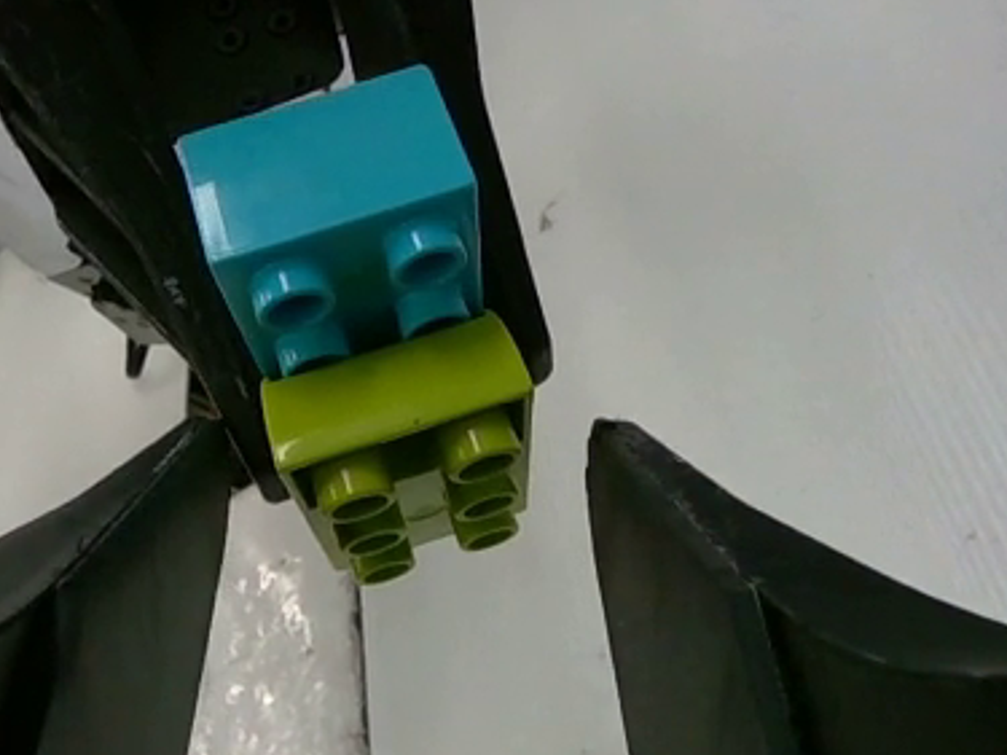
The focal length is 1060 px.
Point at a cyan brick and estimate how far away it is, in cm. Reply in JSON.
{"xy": [339, 200], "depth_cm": 11.9}
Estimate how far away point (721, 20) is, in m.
0.51
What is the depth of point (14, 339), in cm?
89.4
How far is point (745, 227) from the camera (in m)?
0.45
